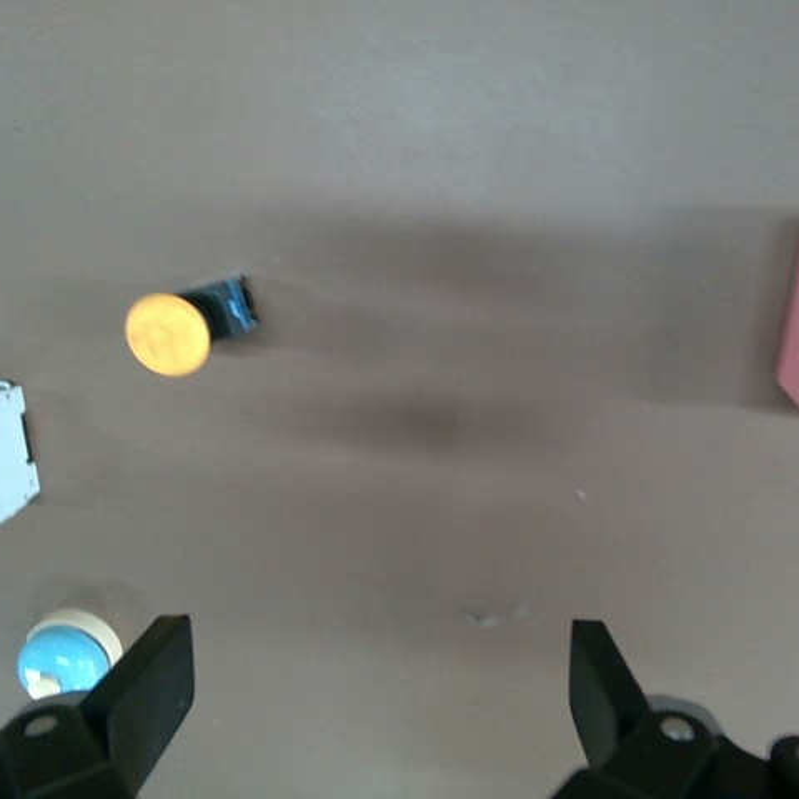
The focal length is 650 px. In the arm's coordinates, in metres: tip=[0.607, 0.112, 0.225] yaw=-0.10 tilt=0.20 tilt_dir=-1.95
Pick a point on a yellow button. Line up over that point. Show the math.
Yellow button: pixel (168, 335)
Spot straight below the gripper: (429, 383)
Gap right in the image ~ -0.117 m
Gap up in the image ~ 0.046 m
Image right, in the arm's axes = (cos(yaw), sin(yaw)) = (cos(-0.10), sin(-0.10)) = (0.995, -0.100)
Image up, in the arm's axes = (-sin(yaw), cos(yaw)) = (0.100, 0.995)
Move = gap right * image right + gap up * image up = -0.117 * (0.995, -0.100) + 0.046 * (0.100, 0.995) = (-0.112, 0.057) m
New position = tip + move = (0.607, 0.112) + (-0.112, 0.057) = (0.495, 0.169) m
Length of the move = sqrt((-0.112)**2 + 0.057**2) = 0.126 m
Already lined up (within 0.02 m)? 0.126 >= 0.02, so no
